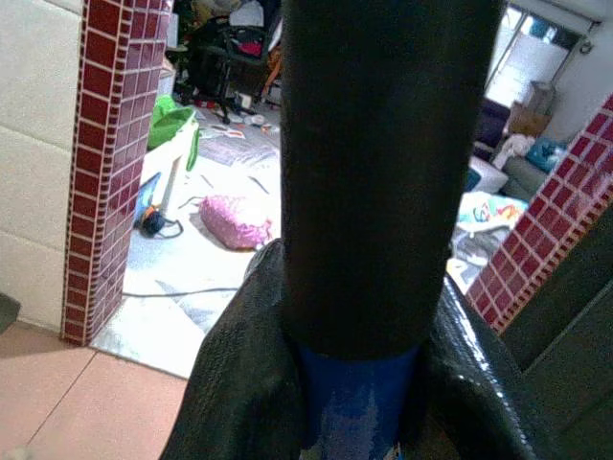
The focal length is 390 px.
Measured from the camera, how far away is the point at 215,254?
1409mm

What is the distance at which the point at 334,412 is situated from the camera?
0.062m

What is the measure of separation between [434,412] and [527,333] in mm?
915

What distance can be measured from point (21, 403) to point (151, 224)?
677 mm

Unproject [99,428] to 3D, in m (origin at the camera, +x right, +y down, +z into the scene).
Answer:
(-0.433, 0.426, 0.808)

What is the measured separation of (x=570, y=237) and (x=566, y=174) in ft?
0.485

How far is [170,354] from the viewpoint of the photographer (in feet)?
3.284

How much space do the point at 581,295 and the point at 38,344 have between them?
118.0cm

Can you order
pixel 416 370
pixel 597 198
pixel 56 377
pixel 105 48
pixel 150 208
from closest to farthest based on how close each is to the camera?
pixel 416 370 < pixel 105 48 < pixel 597 198 < pixel 56 377 < pixel 150 208

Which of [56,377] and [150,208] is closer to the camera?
[56,377]

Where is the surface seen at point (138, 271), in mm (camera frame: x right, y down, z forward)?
(-522, 146, 1202)

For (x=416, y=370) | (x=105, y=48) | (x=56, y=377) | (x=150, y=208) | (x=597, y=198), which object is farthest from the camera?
(x=150, y=208)

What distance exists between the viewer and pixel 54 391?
83.4 cm

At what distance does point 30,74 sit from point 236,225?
0.841 meters

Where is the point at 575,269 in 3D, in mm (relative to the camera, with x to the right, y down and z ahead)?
(514, 87, 742)

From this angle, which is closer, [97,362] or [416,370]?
[416,370]

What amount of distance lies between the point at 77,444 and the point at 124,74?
717 mm

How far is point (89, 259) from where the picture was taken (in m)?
0.809

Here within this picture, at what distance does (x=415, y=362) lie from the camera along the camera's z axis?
61mm

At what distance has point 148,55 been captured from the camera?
2.237ft

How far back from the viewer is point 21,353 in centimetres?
87.2

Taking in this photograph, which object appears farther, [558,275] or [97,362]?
[97,362]

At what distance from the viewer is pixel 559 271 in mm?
752
